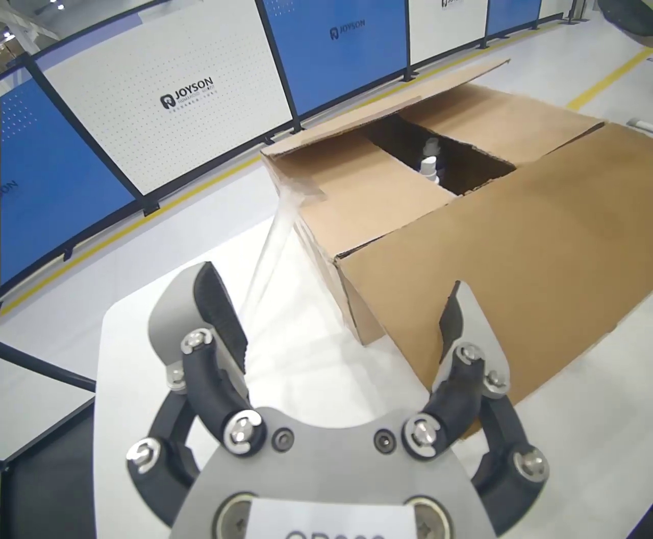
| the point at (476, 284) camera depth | 14 cm |
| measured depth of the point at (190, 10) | 145 cm |
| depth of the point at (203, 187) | 197 cm |
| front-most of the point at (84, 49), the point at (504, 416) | The point at (504, 416) |
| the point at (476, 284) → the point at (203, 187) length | 226 cm |
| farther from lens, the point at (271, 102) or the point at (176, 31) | The point at (271, 102) |
